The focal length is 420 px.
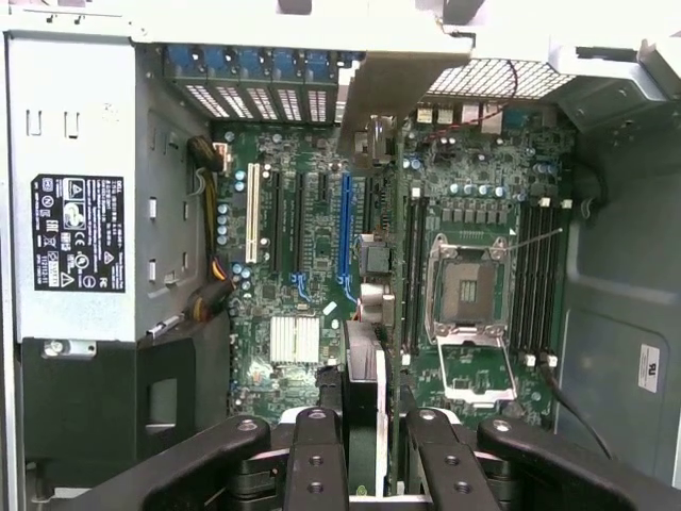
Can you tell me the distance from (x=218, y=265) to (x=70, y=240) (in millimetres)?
127

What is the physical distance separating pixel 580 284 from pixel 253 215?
294 millimetres

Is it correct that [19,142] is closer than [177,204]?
Yes

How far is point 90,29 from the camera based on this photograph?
0.218 meters

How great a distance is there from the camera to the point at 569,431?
37.4 centimetres

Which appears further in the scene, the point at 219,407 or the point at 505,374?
the point at 505,374

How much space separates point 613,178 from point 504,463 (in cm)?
31.7

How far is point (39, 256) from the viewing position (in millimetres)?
230

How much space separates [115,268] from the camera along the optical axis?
233 millimetres

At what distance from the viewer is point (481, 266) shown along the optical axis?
38.4cm

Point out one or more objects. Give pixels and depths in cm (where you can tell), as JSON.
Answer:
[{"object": "green motherboard", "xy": [310, 267], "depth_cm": 38.0}, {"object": "bracket", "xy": [388, 80]}, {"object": "gpu", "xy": [364, 395], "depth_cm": 11.3}]

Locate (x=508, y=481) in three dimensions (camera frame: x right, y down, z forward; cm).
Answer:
(3.9, 5.1, 9.7)

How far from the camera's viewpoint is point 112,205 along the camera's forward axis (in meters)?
0.230

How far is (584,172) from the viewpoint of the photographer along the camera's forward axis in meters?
0.366

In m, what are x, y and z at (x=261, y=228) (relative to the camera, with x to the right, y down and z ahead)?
(-0.070, -0.029, 0.375)

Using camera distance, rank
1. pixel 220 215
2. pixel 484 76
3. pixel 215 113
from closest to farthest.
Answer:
pixel 484 76
pixel 215 113
pixel 220 215

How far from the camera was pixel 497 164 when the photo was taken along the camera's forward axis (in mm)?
377

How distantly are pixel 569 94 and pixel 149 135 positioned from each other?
11.59 inches
